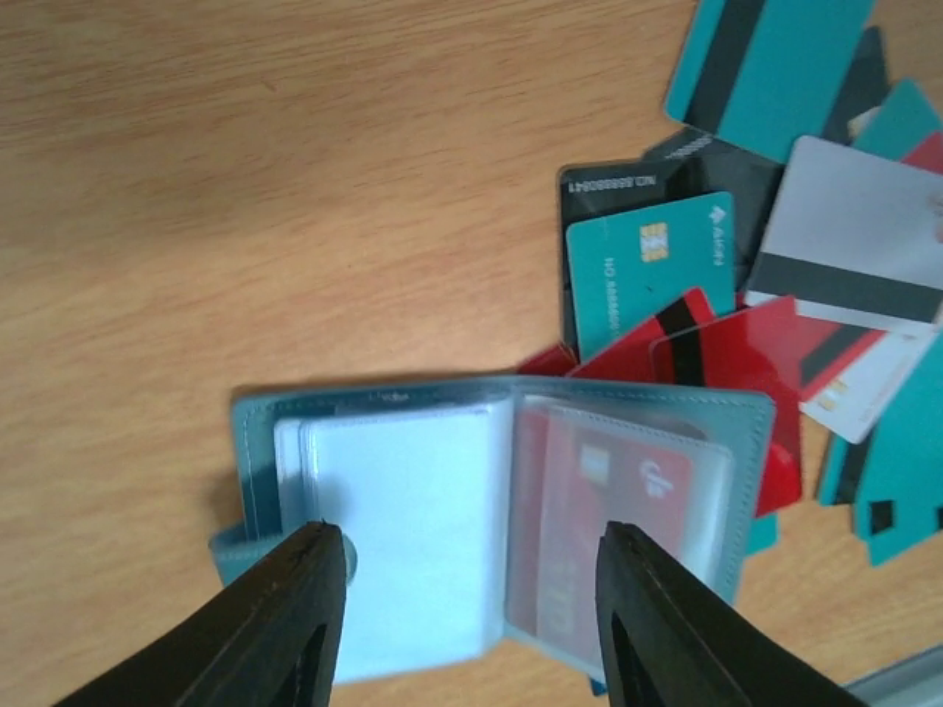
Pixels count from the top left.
pointing at the teal chip card located at <640, 258>: required horizontal and vertical move
Round it. Tell me briefly. -> Jog 0.05 meters to the right and 0.02 meters up.
In this image, how far are the gripper's fingertips from the red card located at <741, 352>? Round it. Tell me briefly. -> Around 0.14 meters to the red card located at <741, 352>.
At what distance from the camera does the teal chip card located at <640, 258> appear? Round it. Tell me briefly. -> I'd estimate 0.17 meters.
